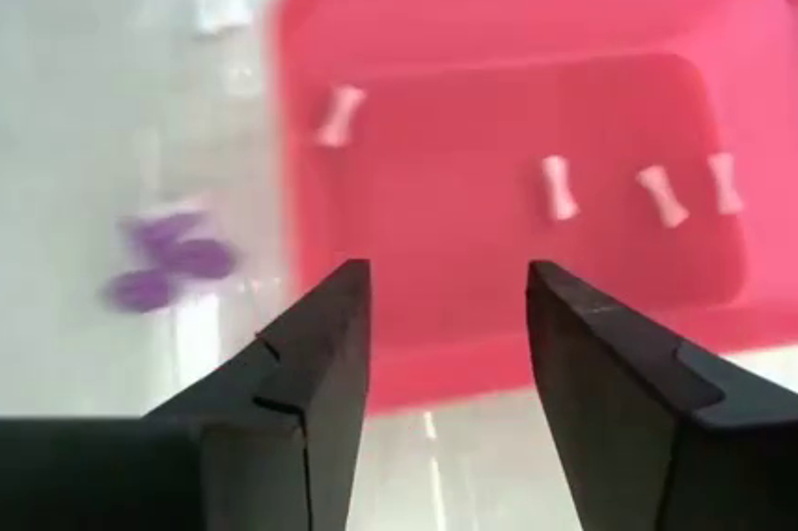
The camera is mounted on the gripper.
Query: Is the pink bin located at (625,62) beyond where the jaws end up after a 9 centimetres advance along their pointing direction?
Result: yes
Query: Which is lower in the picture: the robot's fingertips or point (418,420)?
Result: In the picture, point (418,420) appears lower than the robot's fingertips.
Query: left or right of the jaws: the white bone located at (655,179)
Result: With respect to the fingers, the white bone located at (655,179) is located on the right.
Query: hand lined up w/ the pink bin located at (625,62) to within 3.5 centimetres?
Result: no
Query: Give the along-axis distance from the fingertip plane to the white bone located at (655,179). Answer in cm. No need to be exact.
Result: The along-axis distance from the fingertips to the white bone located at (655,179) works out to 13 centimetres.
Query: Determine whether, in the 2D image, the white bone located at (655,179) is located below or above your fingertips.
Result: The white bone located at (655,179) appears above the fingertips in the 2D image.
